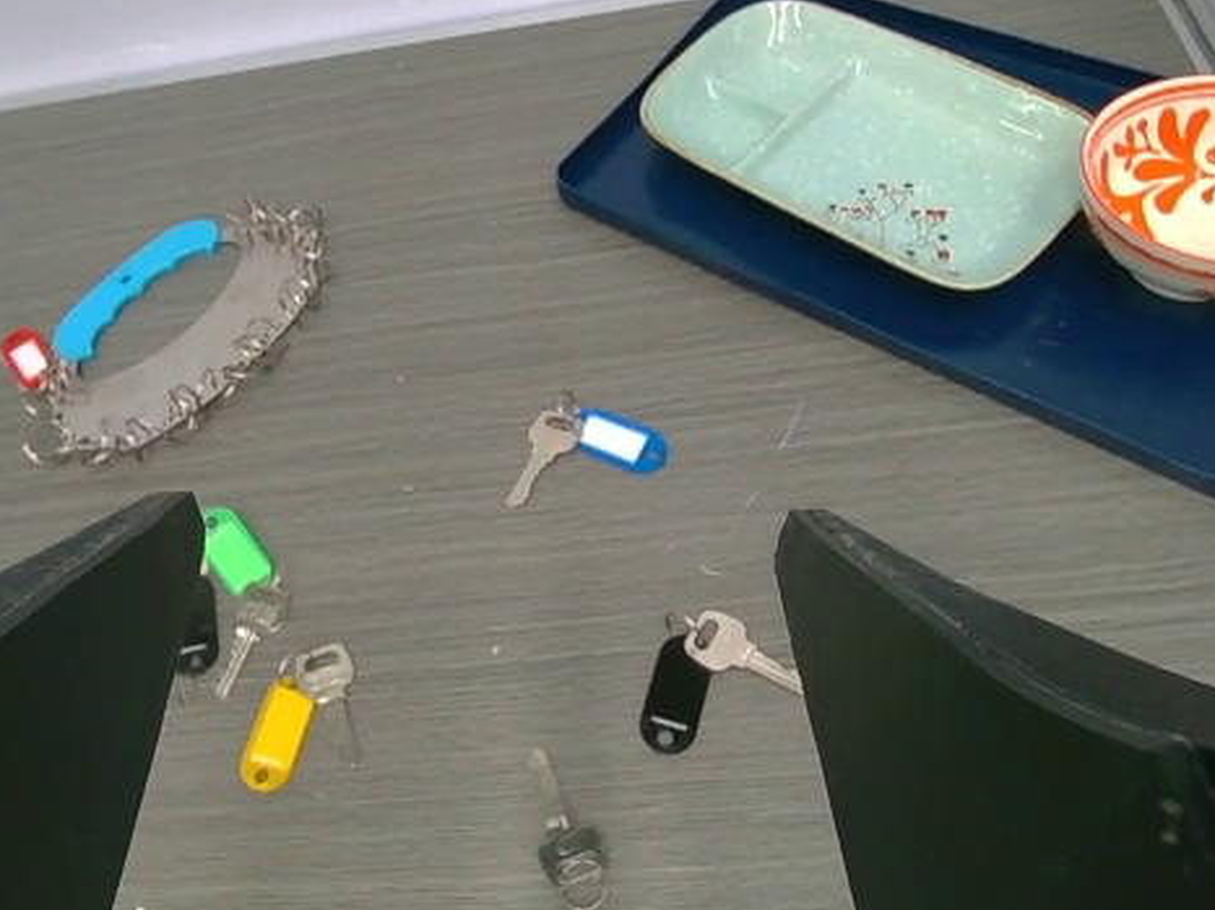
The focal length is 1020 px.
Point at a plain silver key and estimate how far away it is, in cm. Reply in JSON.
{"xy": [552, 435], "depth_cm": 47.5}
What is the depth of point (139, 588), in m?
0.128
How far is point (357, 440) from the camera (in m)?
0.496
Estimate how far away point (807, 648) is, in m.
0.136
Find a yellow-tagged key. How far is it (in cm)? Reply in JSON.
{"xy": [284, 713], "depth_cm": 42.4}
